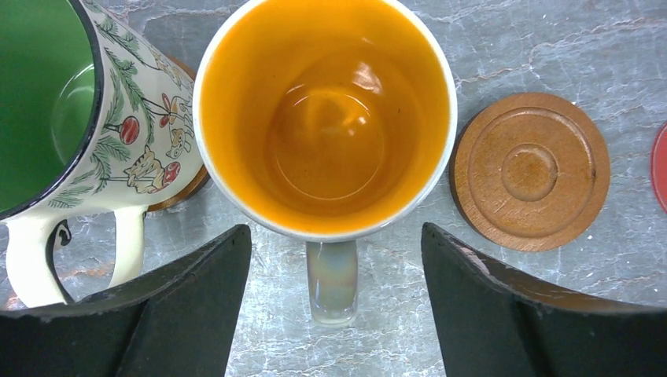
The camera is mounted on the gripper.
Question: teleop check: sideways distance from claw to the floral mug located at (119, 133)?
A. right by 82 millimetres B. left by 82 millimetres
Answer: B

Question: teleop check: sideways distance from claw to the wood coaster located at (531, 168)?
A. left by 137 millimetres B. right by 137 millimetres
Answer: B

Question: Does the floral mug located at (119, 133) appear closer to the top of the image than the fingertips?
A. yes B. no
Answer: A

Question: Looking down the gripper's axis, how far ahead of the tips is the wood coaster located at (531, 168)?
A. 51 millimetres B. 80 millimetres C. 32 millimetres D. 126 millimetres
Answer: B

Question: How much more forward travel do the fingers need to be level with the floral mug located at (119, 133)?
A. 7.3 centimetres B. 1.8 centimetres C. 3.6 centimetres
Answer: B

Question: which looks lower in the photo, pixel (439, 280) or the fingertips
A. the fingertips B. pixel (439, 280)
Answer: B

